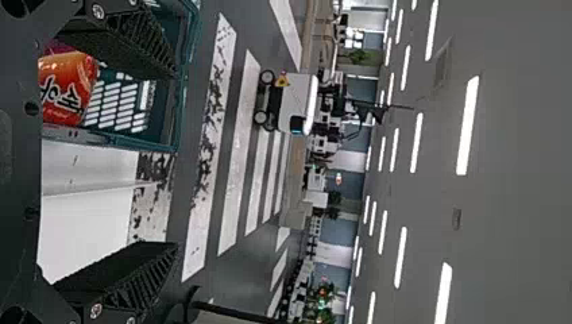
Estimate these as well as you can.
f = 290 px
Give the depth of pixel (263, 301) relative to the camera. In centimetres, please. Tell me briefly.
It's 614 cm away.
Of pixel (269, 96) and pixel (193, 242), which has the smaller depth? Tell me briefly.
Pixel (193, 242) is closer to the camera.
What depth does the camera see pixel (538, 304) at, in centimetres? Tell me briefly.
Depth: 213 cm.
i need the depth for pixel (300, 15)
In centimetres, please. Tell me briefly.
Around 562 cm.
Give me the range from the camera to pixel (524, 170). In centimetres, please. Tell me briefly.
Depth: 252 cm.
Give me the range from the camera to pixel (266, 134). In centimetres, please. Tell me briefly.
I'd say 437 cm.
